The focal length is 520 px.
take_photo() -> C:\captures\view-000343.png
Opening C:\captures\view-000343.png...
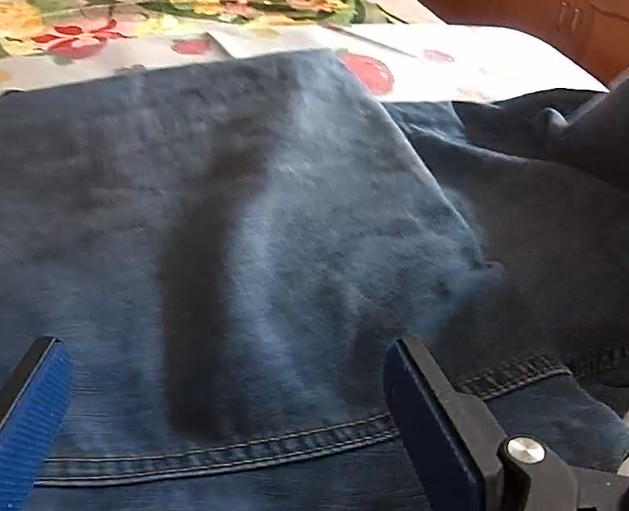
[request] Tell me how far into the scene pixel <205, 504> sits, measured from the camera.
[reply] 139 mm
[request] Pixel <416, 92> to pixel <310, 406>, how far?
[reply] 291 mm
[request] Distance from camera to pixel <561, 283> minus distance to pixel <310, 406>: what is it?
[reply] 51 mm
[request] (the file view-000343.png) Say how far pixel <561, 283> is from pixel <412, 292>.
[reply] 78 mm
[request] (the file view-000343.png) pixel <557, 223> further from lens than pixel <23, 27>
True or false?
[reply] False
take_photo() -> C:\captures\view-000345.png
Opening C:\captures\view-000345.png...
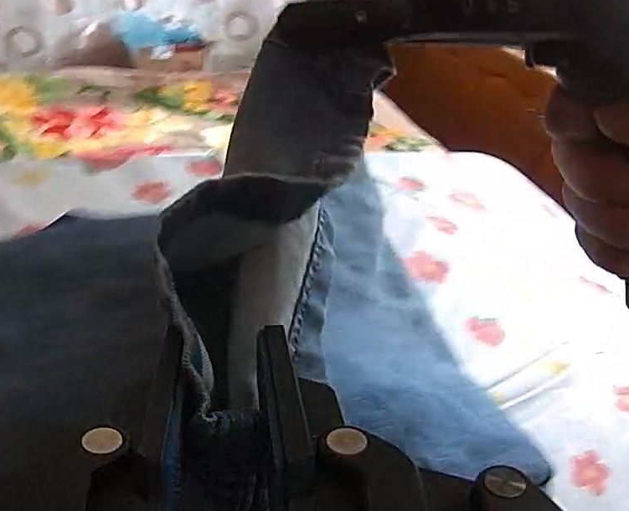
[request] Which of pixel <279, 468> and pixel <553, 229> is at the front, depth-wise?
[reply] Pixel <279, 468>
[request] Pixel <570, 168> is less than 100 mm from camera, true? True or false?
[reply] False
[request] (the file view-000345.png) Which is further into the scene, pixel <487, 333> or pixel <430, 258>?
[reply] Pixel <430, 258>
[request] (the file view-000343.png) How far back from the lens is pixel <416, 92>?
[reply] 385 mm
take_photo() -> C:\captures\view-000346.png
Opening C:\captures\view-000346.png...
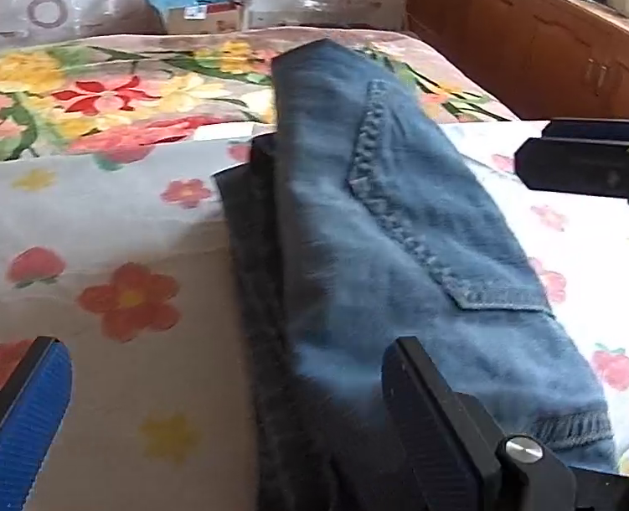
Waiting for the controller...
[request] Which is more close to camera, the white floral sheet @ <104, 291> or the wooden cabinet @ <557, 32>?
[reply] The white floral sheet
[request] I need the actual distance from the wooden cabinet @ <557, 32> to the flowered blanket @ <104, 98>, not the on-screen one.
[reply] 1362 mm
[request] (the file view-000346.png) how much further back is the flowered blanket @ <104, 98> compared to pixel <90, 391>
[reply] 772 mm
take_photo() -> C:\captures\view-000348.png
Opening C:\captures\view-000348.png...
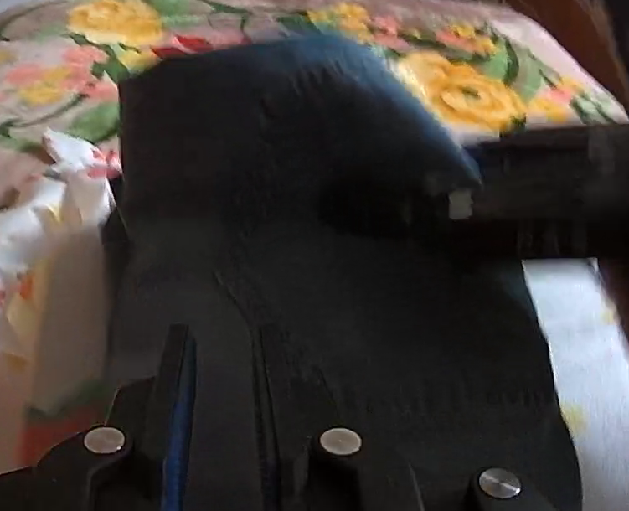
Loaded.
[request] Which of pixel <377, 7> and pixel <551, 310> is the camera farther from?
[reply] Pixel <377, 7>
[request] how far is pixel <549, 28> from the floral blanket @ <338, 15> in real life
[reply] 1124 mm
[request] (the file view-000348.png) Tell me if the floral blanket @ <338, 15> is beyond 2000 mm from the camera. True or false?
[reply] False
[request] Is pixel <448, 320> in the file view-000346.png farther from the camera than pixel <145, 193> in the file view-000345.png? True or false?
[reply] False
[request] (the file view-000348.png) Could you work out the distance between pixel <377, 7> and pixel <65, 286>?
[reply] 1175 mm
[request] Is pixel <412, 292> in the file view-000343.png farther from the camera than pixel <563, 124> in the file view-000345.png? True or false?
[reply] True
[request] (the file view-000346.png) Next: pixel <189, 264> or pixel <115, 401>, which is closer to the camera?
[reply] Pixel <115, 401>
